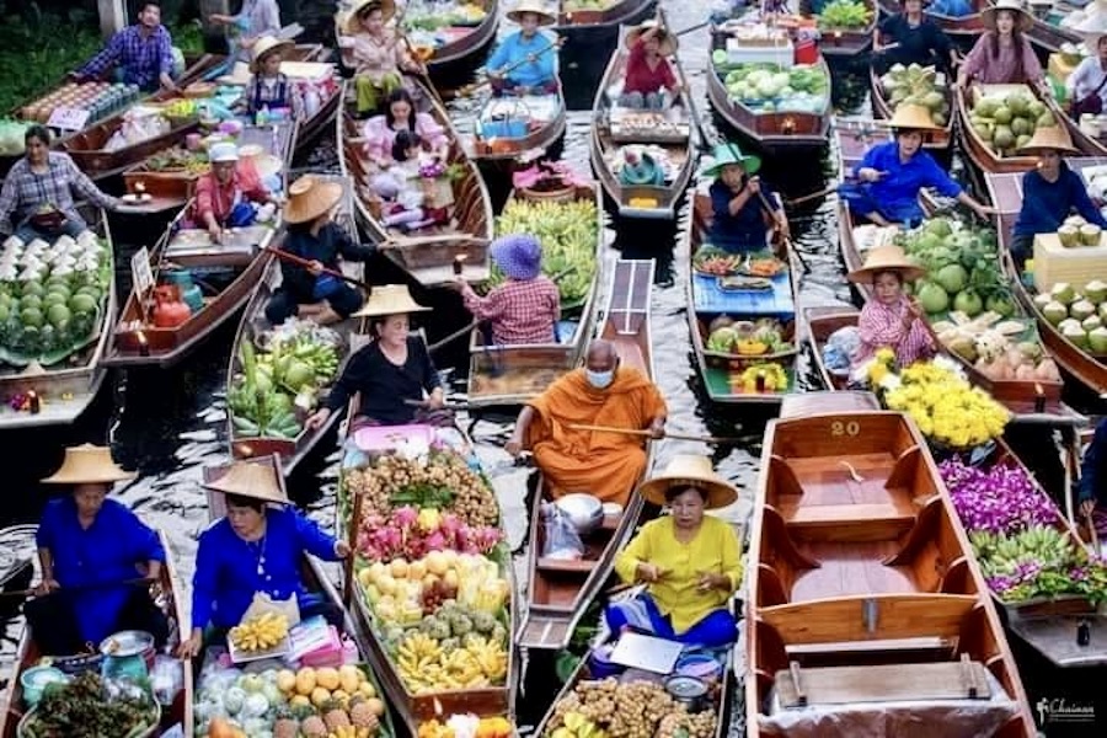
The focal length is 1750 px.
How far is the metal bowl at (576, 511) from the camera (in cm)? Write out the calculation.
Edge pixels: (565, 495), (594, 529)
True size ≈ 26.6 cm
Size in pixels = √((594 - 565)² + (529 - 495)²) = 45 px
Distance from the camera = focal length · true size / size in pixels = 1750 · 26.6 / 45 = 1034.4 cm
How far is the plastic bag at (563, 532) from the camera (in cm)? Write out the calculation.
Edge pixels: (554, 504), (554, 560)
True size ≈ 32.7 cm
Size in pixels = 560 - 504 = 56 px
Distance from the camera = focal length · true size / size in pixels = 1750 · 32.7 / 56 = 1021.9 cm
